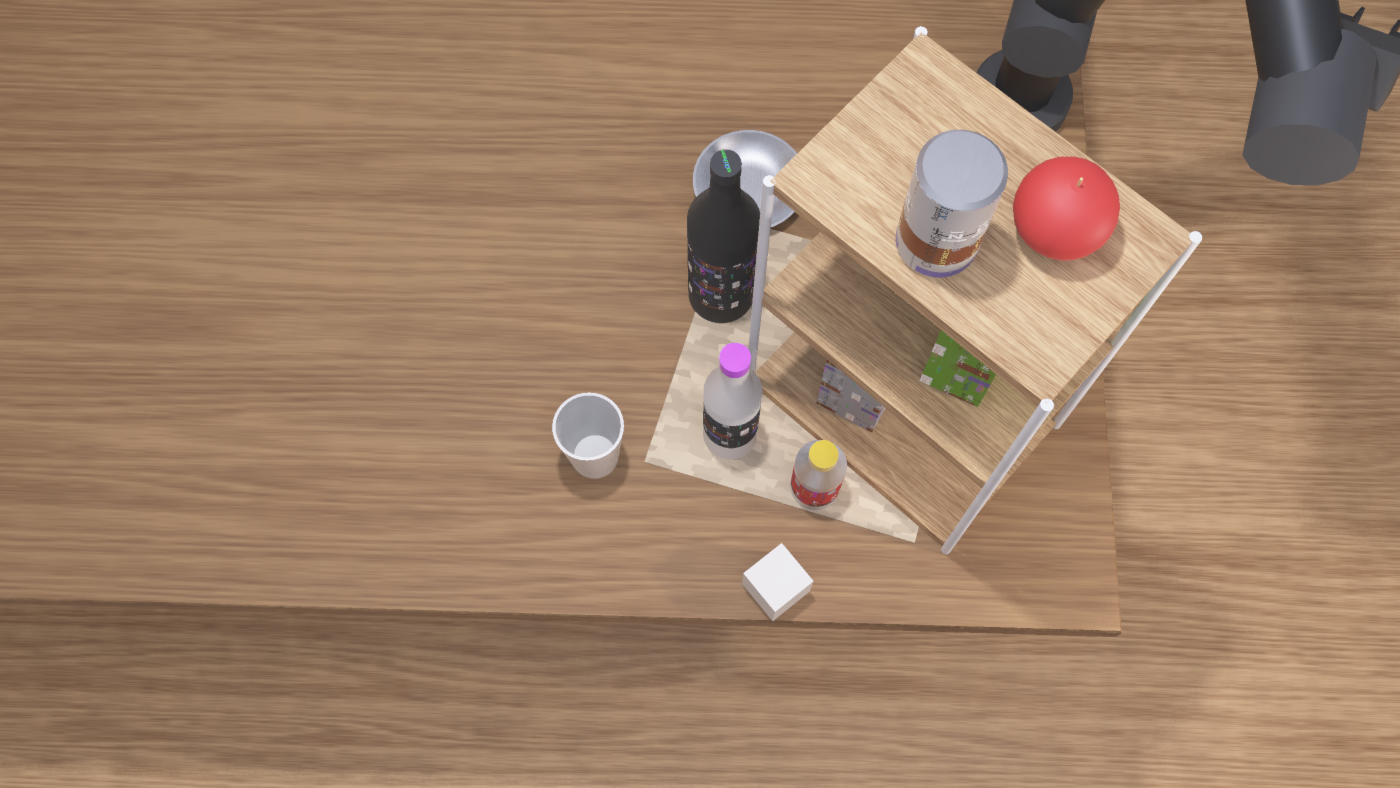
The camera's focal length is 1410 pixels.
### Is the can at pixel 950,202 or the cube at pixel 777,582 the nearer one?
the can

### Work out how far the cup at pixel 589,433 is from the can at pixel 950,202. Measure in m.
approx. 0.65 metres

### What's the camera depth reading for the cup at pixel 589,433 in m?
approx. 1.55 metres

### Compare the spot at pixel 1134,337 with the bottle at pixel 732,404: which one is closer to the camera?
the bottle at pixel 732,404

### camera to the spot at pixel 1350,70 distance pls
Measure in m.
approx. 1.14 metres

### Compute the depth of the spot at pixel 811,310 in camera coordinates. Measure in m.
approx. 1.35 metres

### Who's farther from the camera here, the spot at pixel 1057,75 or the spot at pixel 256,699?
the spot at pixel 256,699

### Quick one: depth of the spot at pixel 687,496 in m?
approx. 1.54 metres

